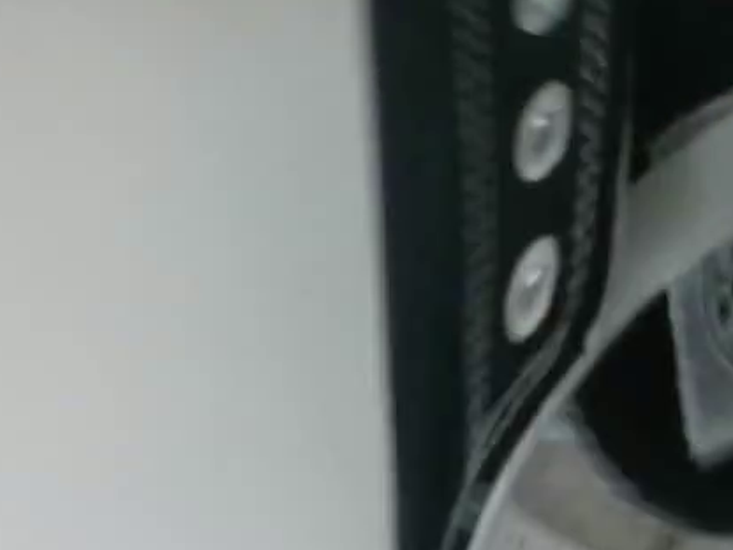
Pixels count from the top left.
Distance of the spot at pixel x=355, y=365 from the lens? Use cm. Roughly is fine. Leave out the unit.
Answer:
26
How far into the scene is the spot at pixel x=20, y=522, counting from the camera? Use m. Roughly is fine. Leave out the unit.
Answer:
0.26
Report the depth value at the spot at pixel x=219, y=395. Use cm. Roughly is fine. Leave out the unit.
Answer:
26
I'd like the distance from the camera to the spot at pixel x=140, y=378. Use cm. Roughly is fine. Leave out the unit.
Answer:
26
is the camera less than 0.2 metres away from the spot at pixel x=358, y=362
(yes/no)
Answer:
No
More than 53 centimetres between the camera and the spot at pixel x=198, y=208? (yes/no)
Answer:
No
